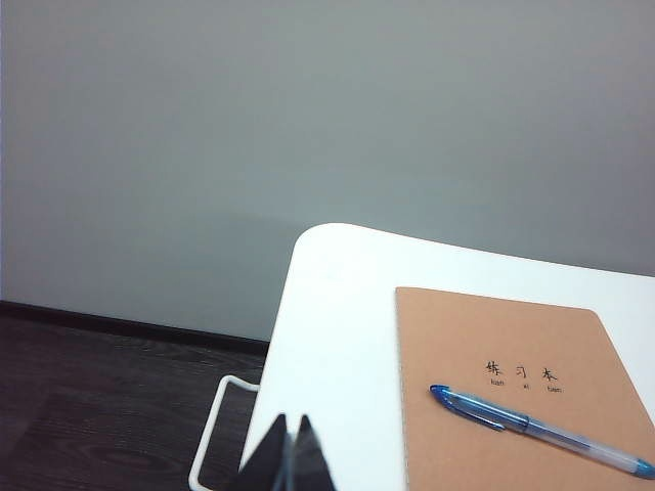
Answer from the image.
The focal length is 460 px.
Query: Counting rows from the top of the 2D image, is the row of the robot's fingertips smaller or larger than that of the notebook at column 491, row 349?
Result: larger
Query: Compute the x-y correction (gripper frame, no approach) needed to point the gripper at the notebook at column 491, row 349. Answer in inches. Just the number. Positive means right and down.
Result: +5.2, +6.8
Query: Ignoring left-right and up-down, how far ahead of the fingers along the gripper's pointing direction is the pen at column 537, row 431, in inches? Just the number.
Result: 5.9
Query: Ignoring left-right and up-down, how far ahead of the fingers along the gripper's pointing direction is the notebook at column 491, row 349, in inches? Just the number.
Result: 8.8
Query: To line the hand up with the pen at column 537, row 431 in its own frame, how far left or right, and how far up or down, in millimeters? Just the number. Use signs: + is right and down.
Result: +142, +179
